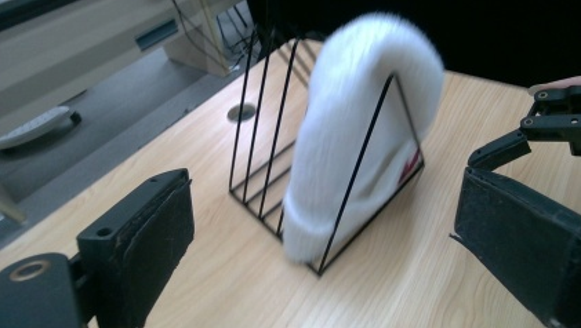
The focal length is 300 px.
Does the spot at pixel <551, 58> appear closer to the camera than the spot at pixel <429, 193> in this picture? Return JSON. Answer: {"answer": false}
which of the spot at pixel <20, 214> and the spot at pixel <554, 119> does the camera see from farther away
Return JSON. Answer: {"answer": "spot at pixel <20, 214>"}
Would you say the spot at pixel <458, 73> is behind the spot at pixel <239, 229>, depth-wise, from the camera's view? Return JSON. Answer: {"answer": true}
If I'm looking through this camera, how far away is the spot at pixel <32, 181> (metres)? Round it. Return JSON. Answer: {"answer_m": 1.37}
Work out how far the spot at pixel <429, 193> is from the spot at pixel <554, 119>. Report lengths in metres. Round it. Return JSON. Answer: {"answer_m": 0.16}
